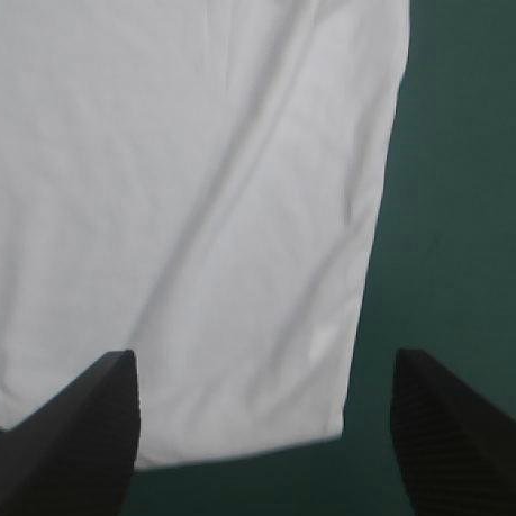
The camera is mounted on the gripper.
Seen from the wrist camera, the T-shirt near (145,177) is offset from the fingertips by 7 centimetres to the left.
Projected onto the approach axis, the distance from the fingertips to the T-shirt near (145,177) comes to 21 centimetres.
